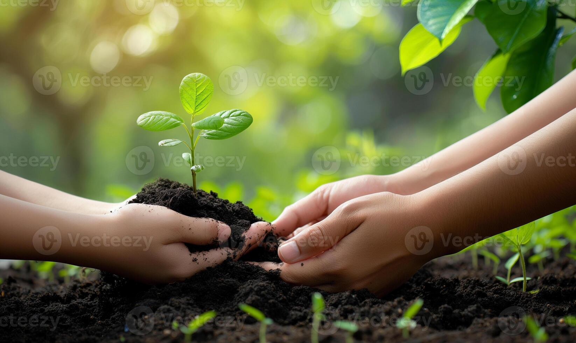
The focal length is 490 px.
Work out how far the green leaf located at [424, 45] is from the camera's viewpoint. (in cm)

Roughly 48.7 cm.

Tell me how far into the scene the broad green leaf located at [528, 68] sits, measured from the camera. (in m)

Roughly 0.498 m.

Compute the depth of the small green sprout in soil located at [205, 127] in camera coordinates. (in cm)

Roughly 36.5 cm.

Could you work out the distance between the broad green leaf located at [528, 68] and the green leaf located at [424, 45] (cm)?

Roughly 11.1 cm.

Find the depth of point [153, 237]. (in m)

Roughly 0.353 m.

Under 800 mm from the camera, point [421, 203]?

Yes.

